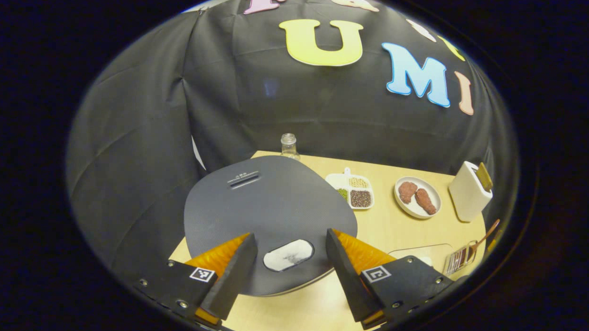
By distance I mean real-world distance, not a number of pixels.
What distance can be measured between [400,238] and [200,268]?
0.468 m

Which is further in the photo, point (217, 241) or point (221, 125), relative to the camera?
point (221, 125)

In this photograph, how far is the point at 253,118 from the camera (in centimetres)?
63.2

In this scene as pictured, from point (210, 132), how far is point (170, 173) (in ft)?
1.064

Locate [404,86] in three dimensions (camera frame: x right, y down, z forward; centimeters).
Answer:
(43.2, -35.9, 39.7)

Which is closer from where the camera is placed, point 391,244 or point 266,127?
point 391,244

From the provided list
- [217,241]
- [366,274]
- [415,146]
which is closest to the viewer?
[366,274]

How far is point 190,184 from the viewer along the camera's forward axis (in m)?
0.671

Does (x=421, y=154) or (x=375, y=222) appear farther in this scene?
(x=421, y=154)

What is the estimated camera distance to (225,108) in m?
0.619

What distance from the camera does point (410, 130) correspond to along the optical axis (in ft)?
1.647

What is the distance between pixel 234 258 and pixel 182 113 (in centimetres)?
79.4

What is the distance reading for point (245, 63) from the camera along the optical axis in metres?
0.467

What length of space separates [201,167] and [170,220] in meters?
0.405

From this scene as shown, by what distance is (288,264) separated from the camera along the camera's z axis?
12.9 cm

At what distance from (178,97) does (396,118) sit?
100.2 centimetres

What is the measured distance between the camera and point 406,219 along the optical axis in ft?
1.170

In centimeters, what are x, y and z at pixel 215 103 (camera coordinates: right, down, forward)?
(-38.2, -34.4, 60.8)

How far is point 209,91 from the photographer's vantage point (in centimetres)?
56.6

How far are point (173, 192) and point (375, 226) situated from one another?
34.52 inches

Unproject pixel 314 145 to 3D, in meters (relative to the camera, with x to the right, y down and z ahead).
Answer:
(0.089, -0.102, 0.657)

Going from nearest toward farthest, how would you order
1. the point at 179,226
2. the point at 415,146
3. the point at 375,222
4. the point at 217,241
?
1. the point at 217,241
2. the point at 375,222
3. the point at 415,146
4. the point at 179,226

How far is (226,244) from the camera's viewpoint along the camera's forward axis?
0.369 ft
